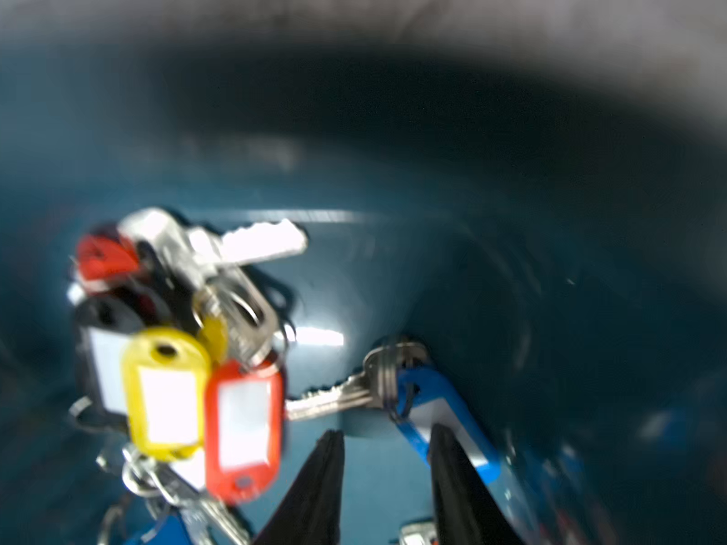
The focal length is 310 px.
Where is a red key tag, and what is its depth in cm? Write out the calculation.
Pixel: (241, 396)
Opposite edges: (205, 430), (281, 434)
Apparent span = √((281 − 205)² + (434 − 430)²) = 76 px
Real span ≈ 2.2 cm
Distance from the camera = focal length × real span / apparent span = 310 × 2.2 / 76 = 9.0 cm
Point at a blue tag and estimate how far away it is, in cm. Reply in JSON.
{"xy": [438, 403], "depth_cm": 8.5}
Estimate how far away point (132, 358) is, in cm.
8.4
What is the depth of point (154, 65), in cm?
7.6
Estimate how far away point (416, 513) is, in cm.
10.7
